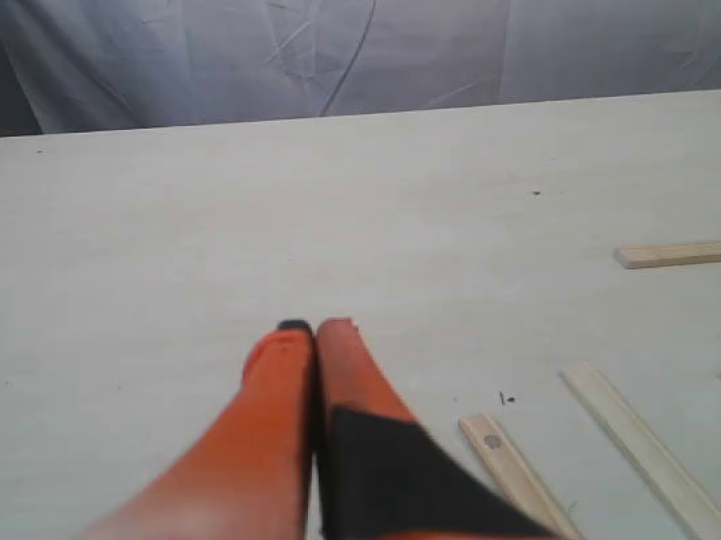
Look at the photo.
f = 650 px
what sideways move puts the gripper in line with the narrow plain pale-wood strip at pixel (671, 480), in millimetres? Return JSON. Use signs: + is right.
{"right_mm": 168}
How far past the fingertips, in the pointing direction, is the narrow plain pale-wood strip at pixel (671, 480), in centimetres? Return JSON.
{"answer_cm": 14.1}
